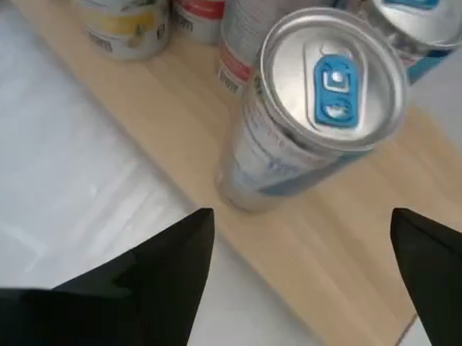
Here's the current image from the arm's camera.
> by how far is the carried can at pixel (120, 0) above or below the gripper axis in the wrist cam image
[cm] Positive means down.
-7.7
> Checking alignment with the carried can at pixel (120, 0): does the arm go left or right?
left
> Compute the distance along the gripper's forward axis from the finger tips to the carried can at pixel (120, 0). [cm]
9.9
